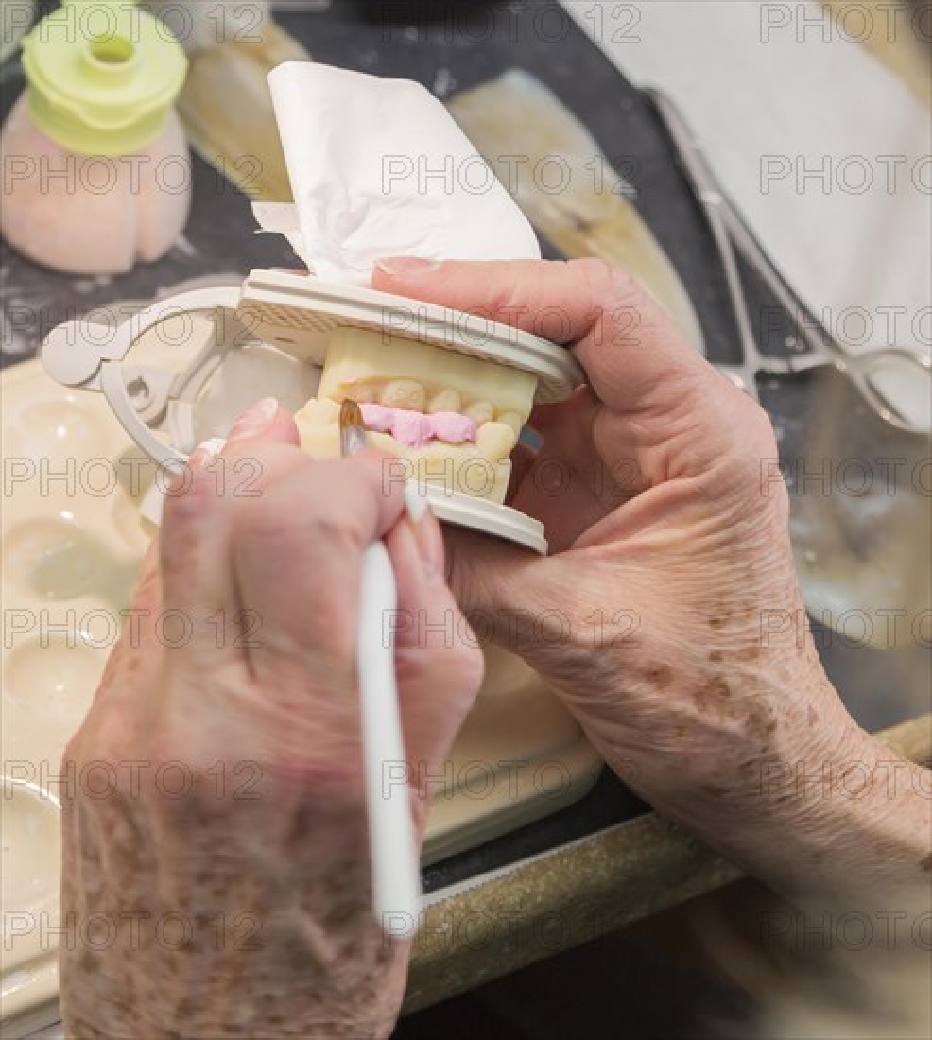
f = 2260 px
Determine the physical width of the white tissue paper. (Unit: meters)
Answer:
0.057 metres.
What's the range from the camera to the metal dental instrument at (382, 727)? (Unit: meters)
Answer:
0.453 metres.
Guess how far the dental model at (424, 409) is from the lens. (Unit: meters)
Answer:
0.566 metres.
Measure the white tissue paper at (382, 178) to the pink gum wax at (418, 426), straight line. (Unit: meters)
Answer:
0.081 metres.
